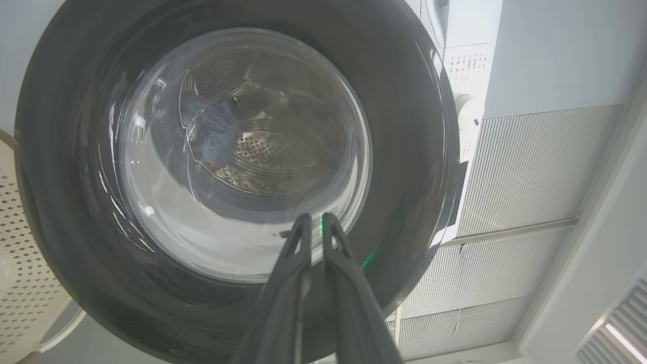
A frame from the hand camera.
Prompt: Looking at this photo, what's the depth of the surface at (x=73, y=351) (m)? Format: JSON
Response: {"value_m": 0.429}

